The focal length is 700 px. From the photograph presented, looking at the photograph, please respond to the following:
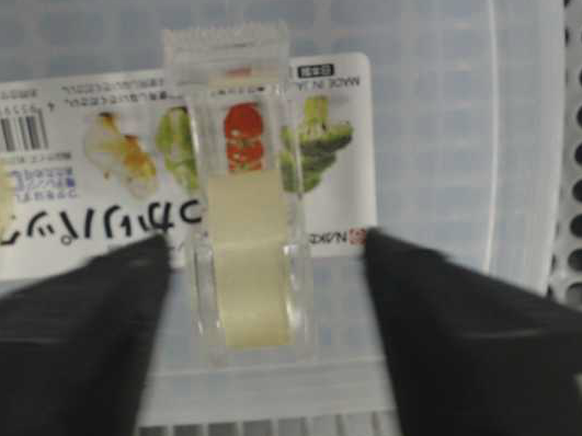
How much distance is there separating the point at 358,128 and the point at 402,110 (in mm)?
12

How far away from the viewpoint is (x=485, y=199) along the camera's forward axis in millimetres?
184

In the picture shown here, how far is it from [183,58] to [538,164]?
9.5 cm

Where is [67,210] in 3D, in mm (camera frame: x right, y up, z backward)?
(-59, 2, -184)

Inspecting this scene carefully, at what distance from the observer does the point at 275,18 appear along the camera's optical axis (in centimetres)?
16.9

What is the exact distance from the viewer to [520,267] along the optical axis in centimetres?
19.0

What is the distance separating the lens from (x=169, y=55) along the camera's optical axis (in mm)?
145

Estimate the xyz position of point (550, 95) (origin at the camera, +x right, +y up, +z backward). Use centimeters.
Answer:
(6.5, 3.1, -17.5)

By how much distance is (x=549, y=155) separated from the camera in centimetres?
18.0

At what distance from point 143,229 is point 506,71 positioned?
102 mm

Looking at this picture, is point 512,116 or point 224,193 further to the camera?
point 512,116

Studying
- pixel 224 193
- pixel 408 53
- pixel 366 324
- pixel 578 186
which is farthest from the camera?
pixel 578 186

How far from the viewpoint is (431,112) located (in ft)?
0.580

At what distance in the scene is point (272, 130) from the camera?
0.170 metres

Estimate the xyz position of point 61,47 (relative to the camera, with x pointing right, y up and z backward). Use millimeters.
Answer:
(-57, 42, -171)

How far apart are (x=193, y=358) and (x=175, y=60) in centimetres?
8.9

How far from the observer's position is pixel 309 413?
202 millimetres

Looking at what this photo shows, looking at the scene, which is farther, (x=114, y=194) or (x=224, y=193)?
(x=114, y=194)

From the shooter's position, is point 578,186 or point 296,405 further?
point 578,186

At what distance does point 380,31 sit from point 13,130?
96mm

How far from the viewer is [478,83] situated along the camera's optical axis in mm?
175

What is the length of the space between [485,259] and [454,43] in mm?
58

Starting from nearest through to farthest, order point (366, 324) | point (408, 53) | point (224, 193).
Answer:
point (224, 193), point (408, 53), point (366, 324)
